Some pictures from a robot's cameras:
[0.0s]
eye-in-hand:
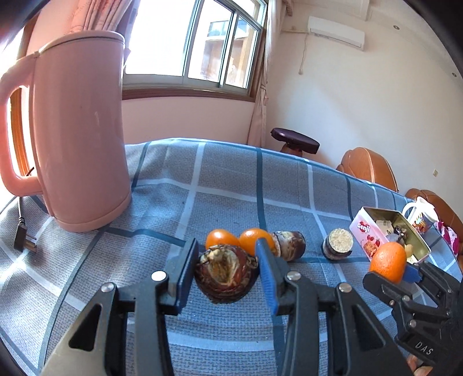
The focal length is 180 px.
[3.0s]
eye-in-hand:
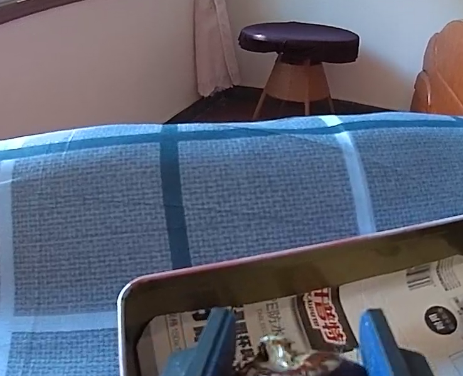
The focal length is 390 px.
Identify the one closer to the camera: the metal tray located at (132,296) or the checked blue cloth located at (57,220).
Of the metal tray located at (132,296) and the checked blue cloth located at (57,220), the shallower in depth is the metal tray.

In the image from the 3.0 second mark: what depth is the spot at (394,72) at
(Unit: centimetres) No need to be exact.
The distance between the lens and the spot at (394,72) is 212 centimeters.

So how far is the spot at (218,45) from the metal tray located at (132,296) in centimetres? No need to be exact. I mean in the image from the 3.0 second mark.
From the spot at (218,45) to the metal tray located at (132,296) it is 221 centimeters.

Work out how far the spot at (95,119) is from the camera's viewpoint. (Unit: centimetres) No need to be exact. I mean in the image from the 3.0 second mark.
The spot at (95,119) lies at roughly 159 centimeters from the camera.

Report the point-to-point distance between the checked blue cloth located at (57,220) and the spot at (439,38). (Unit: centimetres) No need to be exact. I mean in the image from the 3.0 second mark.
In the real scene, the checked blue cloth located at (57,220) and the spot at (439,38) are separated by 173 centimeters, point to point.

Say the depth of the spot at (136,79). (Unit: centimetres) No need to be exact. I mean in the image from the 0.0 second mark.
The spot at (136,79) has a depth from the camera of 78 centimeters.

